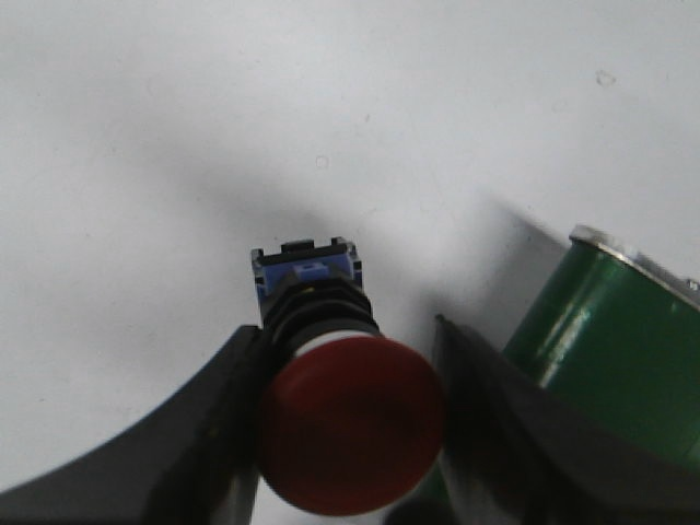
Along the camera's viewing axis, the surface at x=97, y=421 is twenty-two centimetres out.
Measured point to point, the surface at x=241, y=271 and the surface at x=593, y=305 are thirteen centimetres apart.
The distance between the lens and the surface at x=397, y=209 is twenty-two centimetres.
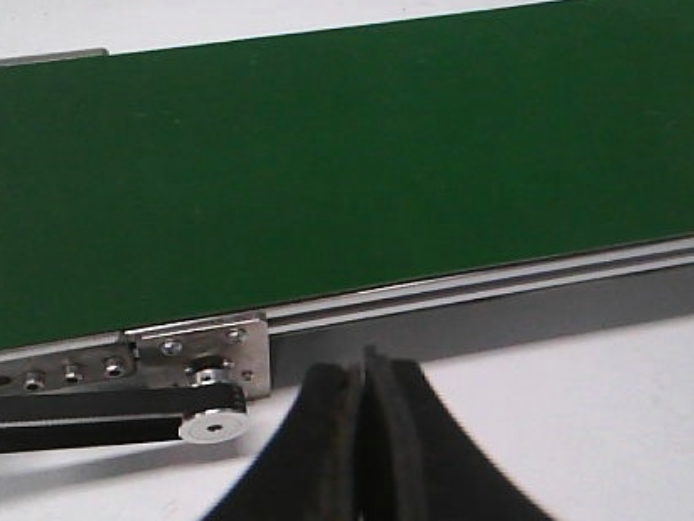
Along the camera's viewing axis, the surface at x=561, y=273 is thirty-four centimetres out.
Measured point to point, the surface at x=135, y=432 and the surface at x=10, y=255 are eight centimetres apart.
The distance between the lens and the surface at x=130, y=326 is thirty-one centimetres.
